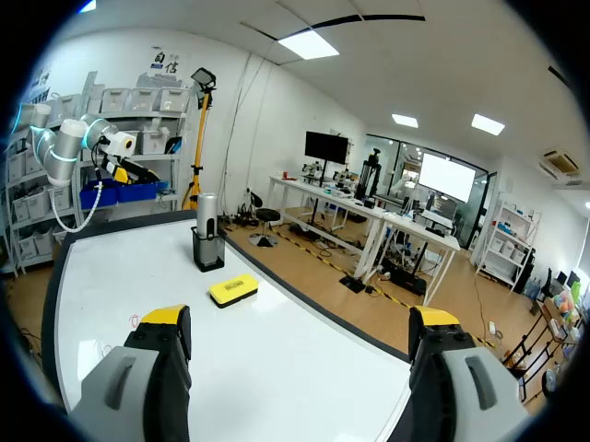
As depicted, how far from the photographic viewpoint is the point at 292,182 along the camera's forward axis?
7.993ft

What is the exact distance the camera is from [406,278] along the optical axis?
2.02 meters

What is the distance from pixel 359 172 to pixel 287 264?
4.91 m

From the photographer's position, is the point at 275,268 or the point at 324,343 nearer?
the point at 324,343

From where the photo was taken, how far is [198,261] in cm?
45.1

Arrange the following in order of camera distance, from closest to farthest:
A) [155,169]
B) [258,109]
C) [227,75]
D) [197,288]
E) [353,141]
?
[197,288], [155,169], [227,75], [258,109], [353,141]

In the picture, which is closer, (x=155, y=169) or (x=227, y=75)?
(x=155, y=169)

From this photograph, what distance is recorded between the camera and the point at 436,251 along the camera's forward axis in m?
3.12

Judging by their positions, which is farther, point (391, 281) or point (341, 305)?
point (391, 281)

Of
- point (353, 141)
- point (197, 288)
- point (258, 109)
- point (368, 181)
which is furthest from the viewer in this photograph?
point (353, 141)

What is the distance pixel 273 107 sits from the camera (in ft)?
8.94

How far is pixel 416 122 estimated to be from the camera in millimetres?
3447

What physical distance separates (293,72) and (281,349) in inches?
147.94

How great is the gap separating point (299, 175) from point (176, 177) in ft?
7.95

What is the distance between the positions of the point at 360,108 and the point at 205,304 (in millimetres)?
4902

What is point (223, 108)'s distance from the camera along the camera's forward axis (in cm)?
213.9

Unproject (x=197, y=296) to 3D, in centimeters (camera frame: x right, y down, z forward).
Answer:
(-22.3, 15.6, 36.1)

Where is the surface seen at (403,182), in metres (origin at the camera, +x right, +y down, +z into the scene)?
(1.530, -0.634, 2.543)

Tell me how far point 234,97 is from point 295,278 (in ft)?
8.17

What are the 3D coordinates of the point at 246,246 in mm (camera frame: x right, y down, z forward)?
(-631, 246, 2231)

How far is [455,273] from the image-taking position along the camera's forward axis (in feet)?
8.20

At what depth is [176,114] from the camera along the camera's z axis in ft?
4.31

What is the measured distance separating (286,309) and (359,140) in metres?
5.88
